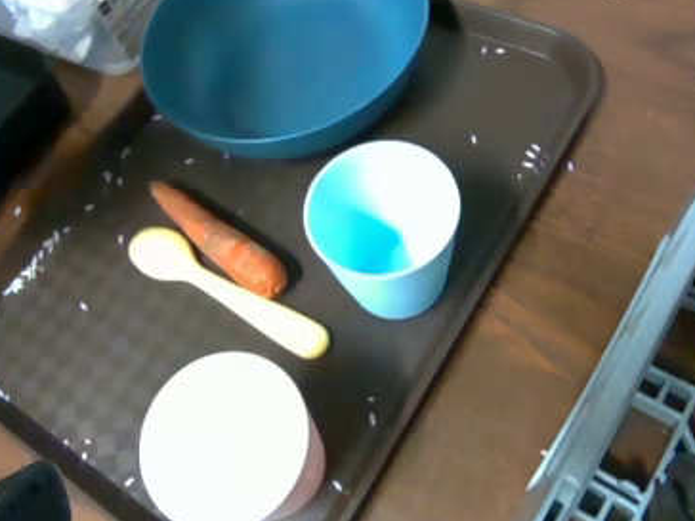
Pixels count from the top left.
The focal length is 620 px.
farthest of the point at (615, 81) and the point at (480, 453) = the point at (615, 81)
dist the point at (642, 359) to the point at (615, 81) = 24.7 cm
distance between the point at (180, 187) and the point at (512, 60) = 24.7 cm
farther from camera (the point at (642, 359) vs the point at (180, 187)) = the point at (180, 187)
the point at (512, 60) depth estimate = 43.3 cm
